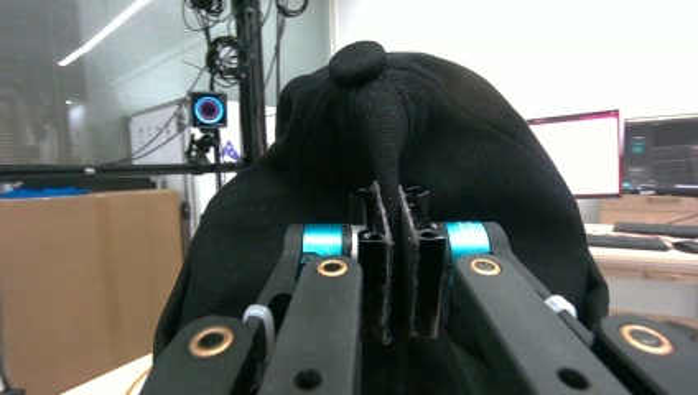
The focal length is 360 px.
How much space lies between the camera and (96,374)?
1837mm

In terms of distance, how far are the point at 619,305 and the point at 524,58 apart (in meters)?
1.587

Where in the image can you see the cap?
(460, 165)

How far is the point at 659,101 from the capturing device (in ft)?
6.604

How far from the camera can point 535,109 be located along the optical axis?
2322 millimetres

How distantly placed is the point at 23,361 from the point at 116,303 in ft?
1.322

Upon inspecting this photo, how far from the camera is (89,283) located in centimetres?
179.0

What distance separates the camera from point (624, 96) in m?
2.090

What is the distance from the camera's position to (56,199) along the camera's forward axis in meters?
1.678

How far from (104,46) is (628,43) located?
10.920ft

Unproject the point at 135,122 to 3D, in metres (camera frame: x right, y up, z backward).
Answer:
(-1.547, 0.540, -2.582)

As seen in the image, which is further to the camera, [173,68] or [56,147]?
[173,68]

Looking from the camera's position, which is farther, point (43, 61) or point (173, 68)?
point (173, 68)

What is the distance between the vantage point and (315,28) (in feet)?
10.209

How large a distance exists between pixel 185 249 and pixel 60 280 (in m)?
0.598

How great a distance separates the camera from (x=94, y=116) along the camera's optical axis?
2430 millimetres

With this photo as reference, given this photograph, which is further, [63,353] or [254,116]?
[63,353]

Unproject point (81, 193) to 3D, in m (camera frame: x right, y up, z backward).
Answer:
(-1.374, 0.018, -1.824)
